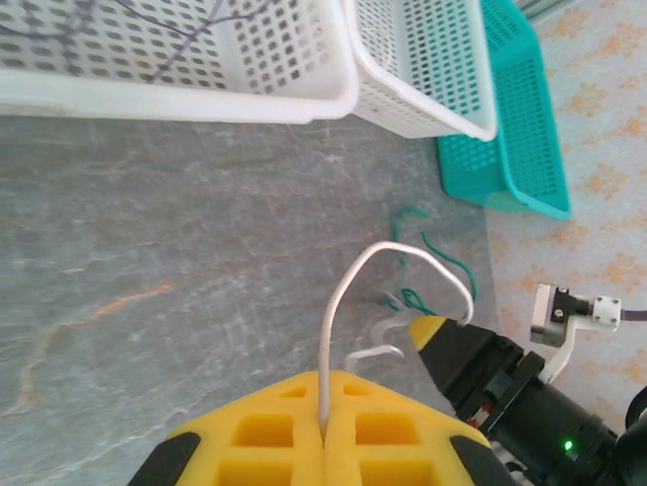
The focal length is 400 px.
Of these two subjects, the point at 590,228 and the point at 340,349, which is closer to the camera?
the point at 340,349

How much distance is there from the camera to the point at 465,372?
28.3 cm

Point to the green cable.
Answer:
(445, 253)

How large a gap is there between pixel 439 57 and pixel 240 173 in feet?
1.139

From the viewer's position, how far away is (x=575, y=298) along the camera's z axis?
28.7 centimetres

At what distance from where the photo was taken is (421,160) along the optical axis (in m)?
0.548

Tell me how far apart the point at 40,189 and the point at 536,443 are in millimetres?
345

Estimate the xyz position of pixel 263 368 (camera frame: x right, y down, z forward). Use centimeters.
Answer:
(-4.5, 10.0, 32.1)

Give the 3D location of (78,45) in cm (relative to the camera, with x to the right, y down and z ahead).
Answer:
(-15.9, -13.1, 26.0)

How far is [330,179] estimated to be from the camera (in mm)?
414

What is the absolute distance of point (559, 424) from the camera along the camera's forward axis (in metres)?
0.249

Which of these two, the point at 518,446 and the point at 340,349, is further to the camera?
the point at 340,349

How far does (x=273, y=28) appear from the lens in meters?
0.320

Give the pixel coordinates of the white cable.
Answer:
(340, 293)

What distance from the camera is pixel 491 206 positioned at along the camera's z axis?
2.076 feet

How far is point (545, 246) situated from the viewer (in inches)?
26.55

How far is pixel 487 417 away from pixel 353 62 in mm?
266

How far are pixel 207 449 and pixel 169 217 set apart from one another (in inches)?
9.90

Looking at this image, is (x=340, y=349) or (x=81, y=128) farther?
(x=340, y=349)
